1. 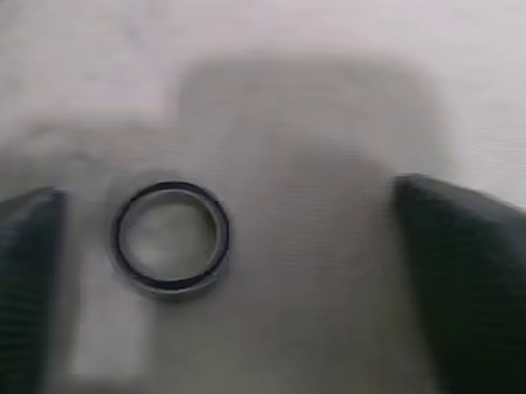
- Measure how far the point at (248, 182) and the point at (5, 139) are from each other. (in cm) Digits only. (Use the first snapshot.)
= 4.5
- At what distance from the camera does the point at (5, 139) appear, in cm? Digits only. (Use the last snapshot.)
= 10.7
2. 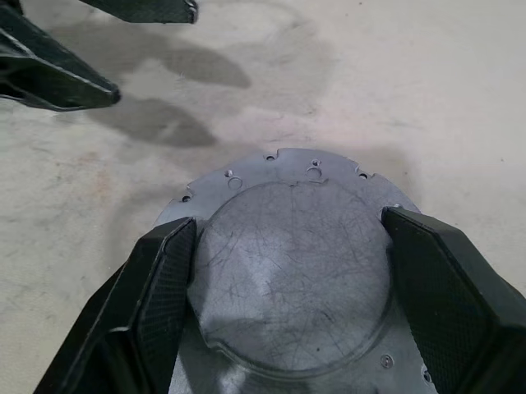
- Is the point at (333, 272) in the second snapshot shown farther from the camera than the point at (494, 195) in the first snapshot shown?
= no
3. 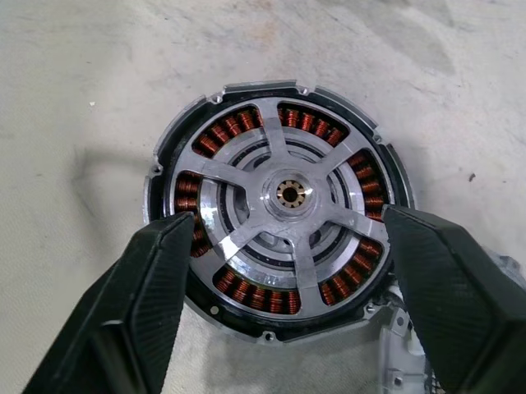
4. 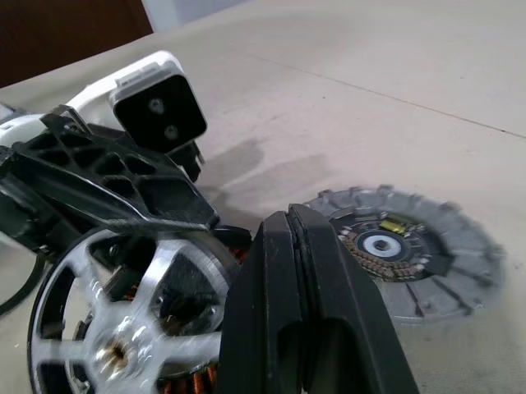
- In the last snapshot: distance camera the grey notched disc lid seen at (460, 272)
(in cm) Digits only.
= 12.9
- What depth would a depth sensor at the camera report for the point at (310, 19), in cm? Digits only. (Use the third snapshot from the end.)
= 18.9
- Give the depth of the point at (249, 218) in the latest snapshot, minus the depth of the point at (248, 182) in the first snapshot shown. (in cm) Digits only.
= 10.1
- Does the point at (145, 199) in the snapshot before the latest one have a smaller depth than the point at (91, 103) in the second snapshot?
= no
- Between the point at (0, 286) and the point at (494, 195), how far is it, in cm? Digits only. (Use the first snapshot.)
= 8.2
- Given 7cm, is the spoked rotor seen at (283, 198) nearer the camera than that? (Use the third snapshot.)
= no
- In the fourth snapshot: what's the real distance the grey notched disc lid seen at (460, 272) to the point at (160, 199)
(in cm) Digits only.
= 11.9
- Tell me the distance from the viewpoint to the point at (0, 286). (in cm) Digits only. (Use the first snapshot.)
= 6.9
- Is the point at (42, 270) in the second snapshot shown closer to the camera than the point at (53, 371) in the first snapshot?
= no
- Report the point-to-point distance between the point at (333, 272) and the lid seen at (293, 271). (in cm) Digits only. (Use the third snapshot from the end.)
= 1.1
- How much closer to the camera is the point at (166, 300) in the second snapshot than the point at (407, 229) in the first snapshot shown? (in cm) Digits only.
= 3.0
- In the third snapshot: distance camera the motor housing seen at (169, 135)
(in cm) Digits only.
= 11.8
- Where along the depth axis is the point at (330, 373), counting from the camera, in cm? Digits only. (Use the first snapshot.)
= 9.3
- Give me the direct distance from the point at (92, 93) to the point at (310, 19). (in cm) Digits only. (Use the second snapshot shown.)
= 14.7
